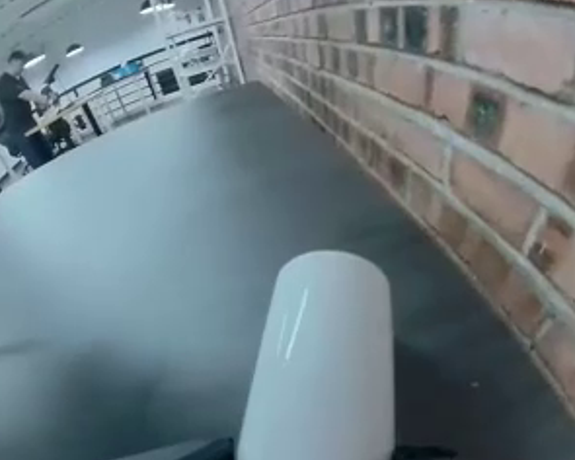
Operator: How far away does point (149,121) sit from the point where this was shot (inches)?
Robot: The camera is 26.8 in from point (149,121).
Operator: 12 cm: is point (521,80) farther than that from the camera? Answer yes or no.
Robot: Yes
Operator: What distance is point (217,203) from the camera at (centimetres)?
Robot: Looks like 28.7 cm.
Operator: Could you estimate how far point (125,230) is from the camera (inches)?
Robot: It's 11.6 in away.
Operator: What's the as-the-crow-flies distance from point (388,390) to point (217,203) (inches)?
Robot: About 9.4 in.
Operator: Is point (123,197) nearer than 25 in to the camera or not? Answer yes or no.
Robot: Yes
